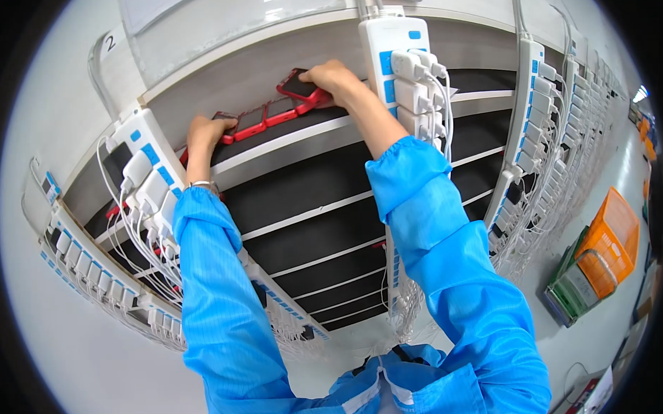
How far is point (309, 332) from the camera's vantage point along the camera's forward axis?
71.2cm

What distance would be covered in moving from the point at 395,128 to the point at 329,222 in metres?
0.376

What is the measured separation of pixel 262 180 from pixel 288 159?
9.1 cm

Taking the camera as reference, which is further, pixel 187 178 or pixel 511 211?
pixel 511 211

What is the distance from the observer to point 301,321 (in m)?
0.666

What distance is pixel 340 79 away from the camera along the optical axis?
25.5 cm

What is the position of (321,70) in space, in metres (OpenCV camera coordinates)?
(-0.015, -0.197, 0.271)

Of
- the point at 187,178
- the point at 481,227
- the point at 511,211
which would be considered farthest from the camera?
the point at 511,211

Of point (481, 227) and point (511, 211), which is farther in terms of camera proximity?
point (511, 211)

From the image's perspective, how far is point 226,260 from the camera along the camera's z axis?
9.65 inches

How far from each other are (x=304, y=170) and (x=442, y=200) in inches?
14.72

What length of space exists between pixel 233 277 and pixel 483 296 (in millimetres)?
291

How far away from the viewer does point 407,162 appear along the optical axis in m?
0.221

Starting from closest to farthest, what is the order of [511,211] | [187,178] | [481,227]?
[481,227], [187,178], [511,211]

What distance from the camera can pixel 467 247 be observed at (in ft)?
0.633

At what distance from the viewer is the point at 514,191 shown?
477 mm

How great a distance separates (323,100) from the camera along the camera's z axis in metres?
0.332

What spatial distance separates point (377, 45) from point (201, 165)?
11.16 inches

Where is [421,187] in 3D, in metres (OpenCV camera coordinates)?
(0.098, -0.022, 0.222)

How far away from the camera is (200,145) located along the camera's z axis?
269mm

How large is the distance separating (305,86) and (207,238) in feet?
0.998

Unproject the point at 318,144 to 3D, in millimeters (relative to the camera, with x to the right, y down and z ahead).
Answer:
(-35, -162, 550)
